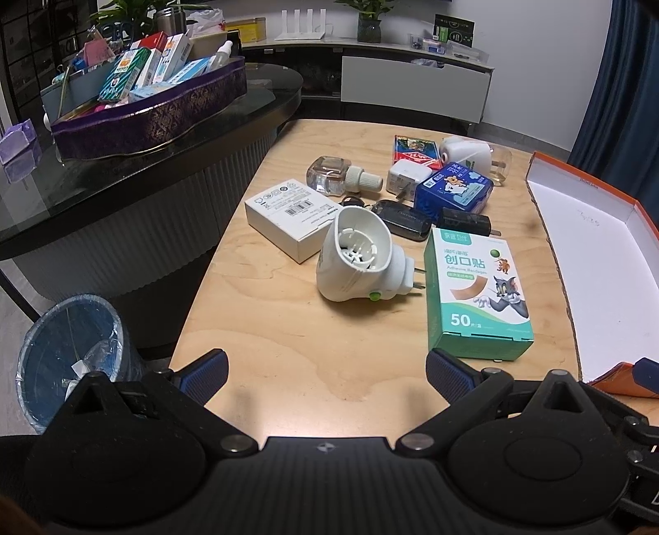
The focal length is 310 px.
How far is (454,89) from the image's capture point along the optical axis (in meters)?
0.944

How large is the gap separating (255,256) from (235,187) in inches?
8.45

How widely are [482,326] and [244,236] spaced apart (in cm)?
20.7

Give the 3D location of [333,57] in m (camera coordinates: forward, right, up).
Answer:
(1.015, 0.021, 0.920)

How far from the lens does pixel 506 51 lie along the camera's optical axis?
101.0cm

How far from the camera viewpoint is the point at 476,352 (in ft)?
0.605

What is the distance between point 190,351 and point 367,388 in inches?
4.79

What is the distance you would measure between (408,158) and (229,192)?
0.251 meters

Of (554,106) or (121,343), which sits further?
(554,106)

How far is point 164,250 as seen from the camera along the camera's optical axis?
1.285 feet

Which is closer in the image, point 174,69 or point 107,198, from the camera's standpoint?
point 107,198

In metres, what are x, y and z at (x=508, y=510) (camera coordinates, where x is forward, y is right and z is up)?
(0.035, 0.031, -0.039)

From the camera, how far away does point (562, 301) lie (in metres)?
0.225

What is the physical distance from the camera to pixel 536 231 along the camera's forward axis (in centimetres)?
28.7

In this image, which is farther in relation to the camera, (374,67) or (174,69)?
(374,67)

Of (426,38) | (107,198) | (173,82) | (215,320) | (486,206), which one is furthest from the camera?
(426,38)

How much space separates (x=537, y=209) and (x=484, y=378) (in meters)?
0.330

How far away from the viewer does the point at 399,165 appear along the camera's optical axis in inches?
11.93

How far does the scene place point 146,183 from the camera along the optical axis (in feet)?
0.838

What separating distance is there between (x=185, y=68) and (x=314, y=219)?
37.7 centimetres

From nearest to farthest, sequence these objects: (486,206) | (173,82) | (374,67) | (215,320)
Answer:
(215,320), (486,206), (173,82), (374,67)

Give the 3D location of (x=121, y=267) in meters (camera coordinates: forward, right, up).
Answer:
(0.363, -0.292, 0.021)

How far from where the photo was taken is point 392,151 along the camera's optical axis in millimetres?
381
